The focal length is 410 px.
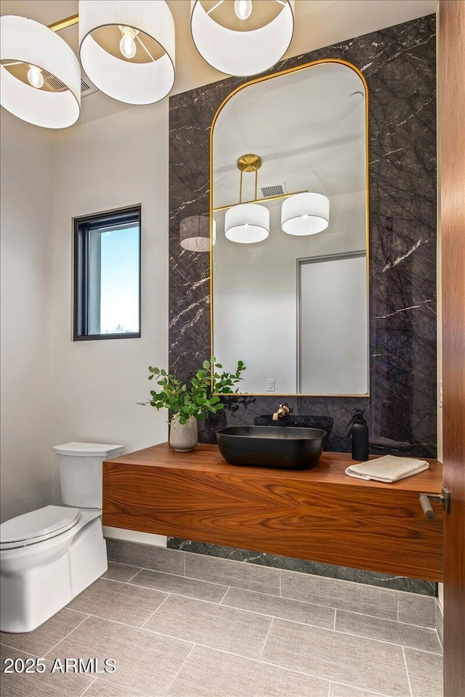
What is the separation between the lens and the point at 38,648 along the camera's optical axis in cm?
180

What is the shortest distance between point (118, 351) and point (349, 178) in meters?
1.73

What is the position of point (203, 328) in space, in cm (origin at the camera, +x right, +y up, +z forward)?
(-17, 12, 242)

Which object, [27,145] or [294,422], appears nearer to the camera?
[294,422]

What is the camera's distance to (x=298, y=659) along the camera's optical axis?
1.71 meters

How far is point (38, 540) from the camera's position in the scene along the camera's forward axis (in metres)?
1.98

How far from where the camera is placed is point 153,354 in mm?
2574

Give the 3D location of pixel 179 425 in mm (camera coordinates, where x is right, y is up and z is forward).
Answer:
(-276, -406, 2137)

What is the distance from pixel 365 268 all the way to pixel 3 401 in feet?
7.47

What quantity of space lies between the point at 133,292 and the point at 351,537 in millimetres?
1978

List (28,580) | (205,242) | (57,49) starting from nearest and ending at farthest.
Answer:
(57,49) < (28,580) < (205,242)

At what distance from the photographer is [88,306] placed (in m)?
2.94

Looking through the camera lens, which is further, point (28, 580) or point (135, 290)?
point (135, 290)

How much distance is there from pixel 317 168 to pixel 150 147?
115cm

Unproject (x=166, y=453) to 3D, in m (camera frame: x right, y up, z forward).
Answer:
(-0.34, -0.54, 2.11)

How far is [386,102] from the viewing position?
2.03 m

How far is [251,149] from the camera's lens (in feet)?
7.63

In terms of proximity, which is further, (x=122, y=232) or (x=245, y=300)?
(x=122, y=232)

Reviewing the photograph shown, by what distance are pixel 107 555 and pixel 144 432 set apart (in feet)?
2.66

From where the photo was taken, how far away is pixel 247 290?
2.30 metres

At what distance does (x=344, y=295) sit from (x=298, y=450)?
0.86 metres

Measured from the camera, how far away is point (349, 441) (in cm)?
205

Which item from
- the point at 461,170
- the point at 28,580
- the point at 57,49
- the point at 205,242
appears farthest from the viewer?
the point at 205,242
